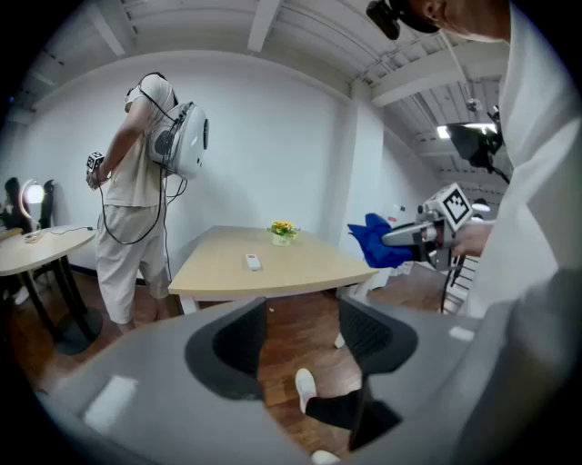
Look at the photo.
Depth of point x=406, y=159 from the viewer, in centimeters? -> 198.2
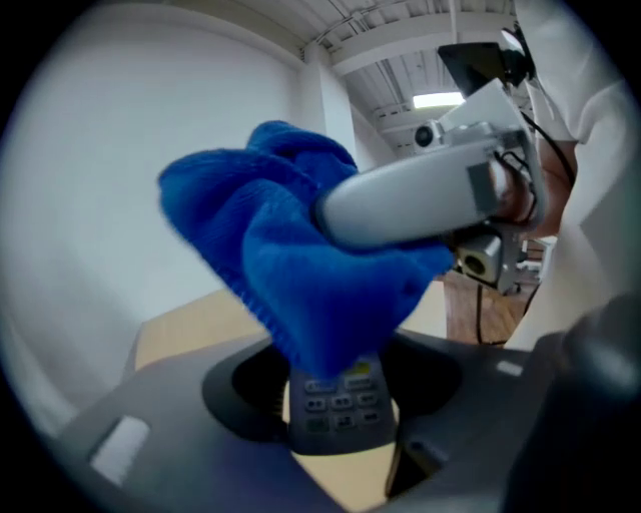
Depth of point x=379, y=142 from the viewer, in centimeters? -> 242.3
